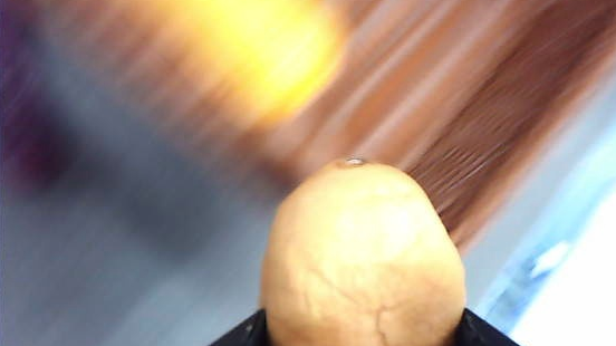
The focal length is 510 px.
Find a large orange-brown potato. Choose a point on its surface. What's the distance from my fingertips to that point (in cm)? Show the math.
Where the fingertips would meet: at (361, 327), depth ~ 13.3 cm
Large orange-brown potato: at (364, 315), depth ~ 10.8 cm
Ahead = object depth - fingertip depth = 10.8 - 13.3 = -2.5 cm
Right of the fingertips ~ 0.1 cm
Down from the fingertips ~ -0.8 cm
Distance = sqrt(ahead**2 + right**2 + down**2) = sqrt((-2.5)**2 + 0.1**2 + (-0.8)**2) = 2.6 cm
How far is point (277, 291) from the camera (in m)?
0.12
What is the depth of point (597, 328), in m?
0.41
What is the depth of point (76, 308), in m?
0.31
